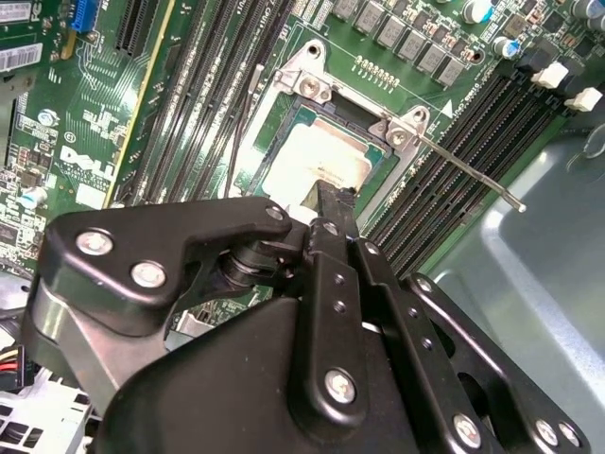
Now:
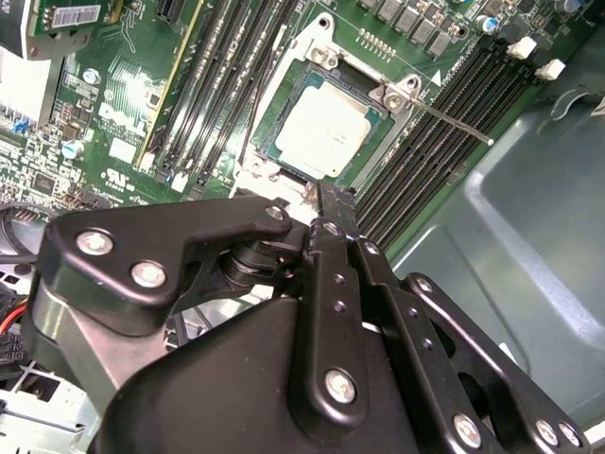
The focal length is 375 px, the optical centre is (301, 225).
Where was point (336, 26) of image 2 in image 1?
[328, 53]
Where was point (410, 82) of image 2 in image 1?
[417, 114]
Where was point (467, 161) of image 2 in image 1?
[484, 200]
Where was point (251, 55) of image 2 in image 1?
[231, 89]
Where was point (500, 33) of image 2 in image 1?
[523, 58]
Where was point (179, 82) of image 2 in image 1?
[145, 125]
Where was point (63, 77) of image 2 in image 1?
[17, 119]
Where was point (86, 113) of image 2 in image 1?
[46, 157]
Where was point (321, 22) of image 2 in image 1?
[311, 49]
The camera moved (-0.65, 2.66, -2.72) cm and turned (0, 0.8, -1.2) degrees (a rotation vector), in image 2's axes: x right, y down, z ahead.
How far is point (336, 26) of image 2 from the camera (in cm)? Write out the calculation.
Same point in image 1: (328, 53)
Lens distortion: small
Without the rotation = (328, 53) rotated by (0, -0.8, 1.2) degrees = (326, 54)
Disparity in y = 54 - 26 = 28 px
Pixels from centre = 54 - 225 = -171 px
Depth = (focal length * move down - pixels from centre * move ahead) / disparity = (375 * 2.66 - (-171) * (-2.72)) / 28 = (997.5 - 465.12) / 28 = 532.38 / 28 = 19.0 cm
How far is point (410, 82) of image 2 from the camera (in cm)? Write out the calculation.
Same point in image 1: (417, 114)
Lens distortion: small
Without the rotation = (417, 114) rotated by (0, -0.8, 1.2) degrees = (414, 117)
Disparity in y = 117 - 82 = 35 px
Pixels from centre = 117 - 225 = -108 px
Depth = (focal length * move down - pixels from centre * move ahead) / disparity = (375 * 2.66 - (-108) * (-2.72)) / 35 = (997.5 - 293.76) / 35 = 703.74 / 35 = 20.1 cm
